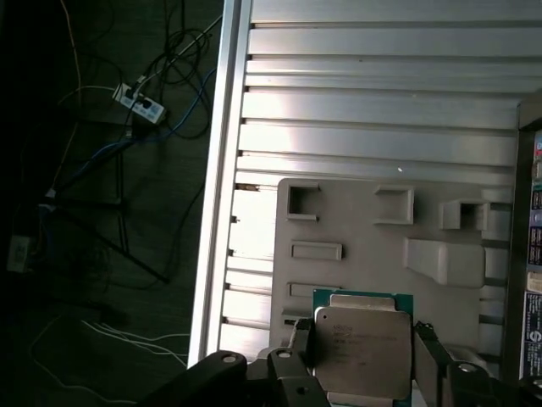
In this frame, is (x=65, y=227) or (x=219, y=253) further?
(x=65, y=227)

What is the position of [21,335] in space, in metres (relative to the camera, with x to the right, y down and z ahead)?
(-1.026, 0.518, 1.374)

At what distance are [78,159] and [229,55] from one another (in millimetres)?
1184

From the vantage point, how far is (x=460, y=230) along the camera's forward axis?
348 mm

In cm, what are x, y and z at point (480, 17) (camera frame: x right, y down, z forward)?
(23.0, -21.0, 36.2)

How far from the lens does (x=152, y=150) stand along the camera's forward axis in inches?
51.39

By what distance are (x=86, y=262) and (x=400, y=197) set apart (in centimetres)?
132.8

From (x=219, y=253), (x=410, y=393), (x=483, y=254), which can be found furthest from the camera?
(x=219, y=253)

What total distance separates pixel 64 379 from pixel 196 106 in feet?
3.95

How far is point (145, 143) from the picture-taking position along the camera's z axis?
1.31 metres

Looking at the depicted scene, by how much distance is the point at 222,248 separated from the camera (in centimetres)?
40.0

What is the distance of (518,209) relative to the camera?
1.080ft

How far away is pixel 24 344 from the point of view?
137.0 cm

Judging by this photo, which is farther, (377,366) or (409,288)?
(409,288)

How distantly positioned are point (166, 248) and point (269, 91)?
99.1 cm

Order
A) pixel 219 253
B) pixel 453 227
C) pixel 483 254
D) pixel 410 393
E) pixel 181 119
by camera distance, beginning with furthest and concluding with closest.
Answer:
pixel 181 119 → pixel 219 253 → pixel 453 227 → pixel 483 254 → pixel 410 393

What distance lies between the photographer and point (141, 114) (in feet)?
4.24

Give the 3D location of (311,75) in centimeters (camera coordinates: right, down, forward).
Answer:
(4.9, -15.9, 39.5)

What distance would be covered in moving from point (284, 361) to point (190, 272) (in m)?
1.19

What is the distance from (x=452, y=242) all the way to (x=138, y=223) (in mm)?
1176

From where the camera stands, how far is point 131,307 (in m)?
1.28

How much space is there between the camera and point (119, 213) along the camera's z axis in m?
1.31
